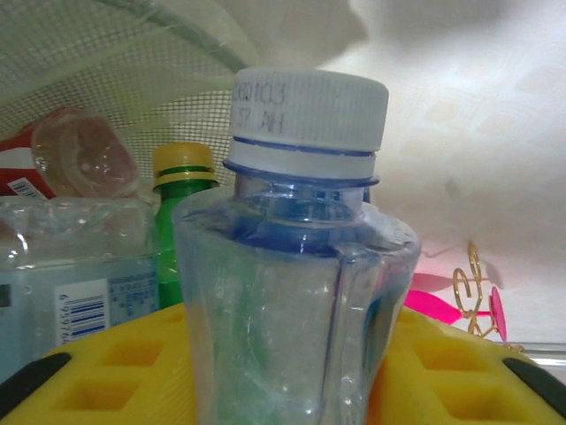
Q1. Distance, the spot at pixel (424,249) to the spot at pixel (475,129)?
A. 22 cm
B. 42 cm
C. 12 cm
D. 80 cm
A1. A

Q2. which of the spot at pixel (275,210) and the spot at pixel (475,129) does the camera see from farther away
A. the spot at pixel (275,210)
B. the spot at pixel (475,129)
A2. B

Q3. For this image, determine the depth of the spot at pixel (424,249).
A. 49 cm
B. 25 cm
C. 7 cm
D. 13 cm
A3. A

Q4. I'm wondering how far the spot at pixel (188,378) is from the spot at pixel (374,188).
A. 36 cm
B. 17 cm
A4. A

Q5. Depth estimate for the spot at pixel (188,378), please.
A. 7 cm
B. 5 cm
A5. A

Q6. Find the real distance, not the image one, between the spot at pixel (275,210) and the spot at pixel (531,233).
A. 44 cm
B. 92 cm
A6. A

